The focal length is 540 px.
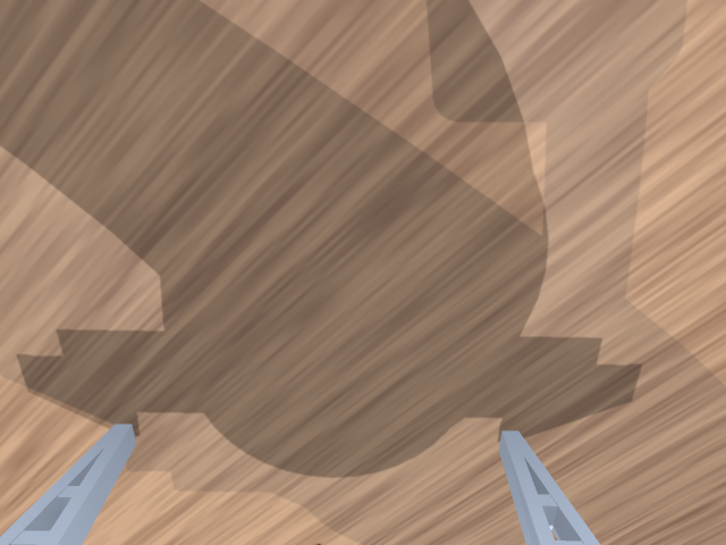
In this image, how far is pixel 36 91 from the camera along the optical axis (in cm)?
8.7

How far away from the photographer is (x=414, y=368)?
110 mm

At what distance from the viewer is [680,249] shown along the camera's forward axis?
9.8 centimetres

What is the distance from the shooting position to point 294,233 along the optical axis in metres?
0.10

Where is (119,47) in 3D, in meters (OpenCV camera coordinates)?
(-0.038, -0.035, 0.084)

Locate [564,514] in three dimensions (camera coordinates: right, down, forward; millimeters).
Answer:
(35, 42, 94)

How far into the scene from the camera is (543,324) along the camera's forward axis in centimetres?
10.5

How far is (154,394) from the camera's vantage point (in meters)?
0.11

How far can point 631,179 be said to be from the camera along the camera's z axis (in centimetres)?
9.2

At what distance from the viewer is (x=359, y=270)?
101 millimetres

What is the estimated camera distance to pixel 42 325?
4.19 inches
